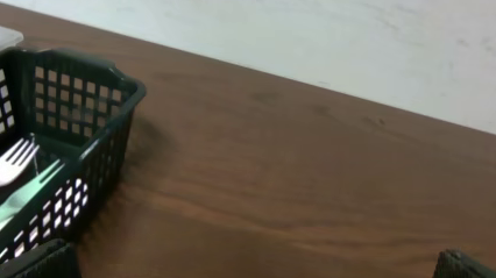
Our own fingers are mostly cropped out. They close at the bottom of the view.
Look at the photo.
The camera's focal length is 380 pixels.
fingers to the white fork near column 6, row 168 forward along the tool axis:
204 mm
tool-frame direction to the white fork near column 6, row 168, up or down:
down
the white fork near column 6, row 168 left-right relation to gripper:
left
